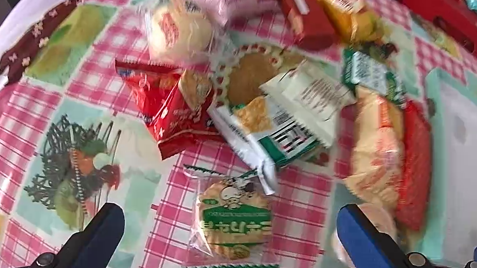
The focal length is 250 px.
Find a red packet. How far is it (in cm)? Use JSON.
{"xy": [173, 98], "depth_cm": 14.5}
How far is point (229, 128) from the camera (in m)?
0.16
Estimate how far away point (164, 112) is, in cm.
14.4
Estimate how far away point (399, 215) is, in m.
0.16
